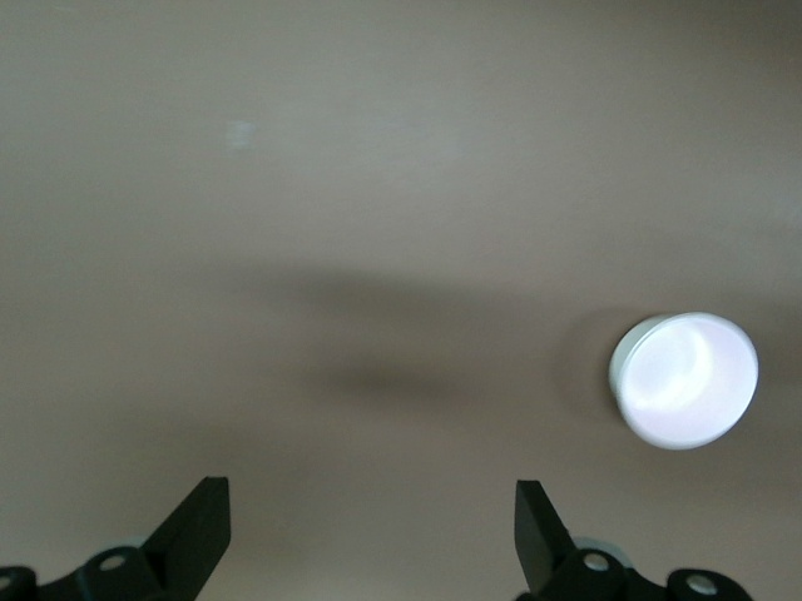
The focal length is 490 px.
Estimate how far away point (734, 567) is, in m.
0.514
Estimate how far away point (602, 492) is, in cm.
49.0
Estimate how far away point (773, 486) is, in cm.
49.7
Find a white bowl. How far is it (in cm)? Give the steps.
Location: (683, 369)
Endpoints: (610, 381), (756, 381)
Size in pixels = 756 − 610 = 146 px
True size ≈ 13.3 cm
Distance = focal length × true size / size in pixels = 490 × 13.3 / 146 = 44.6 cm
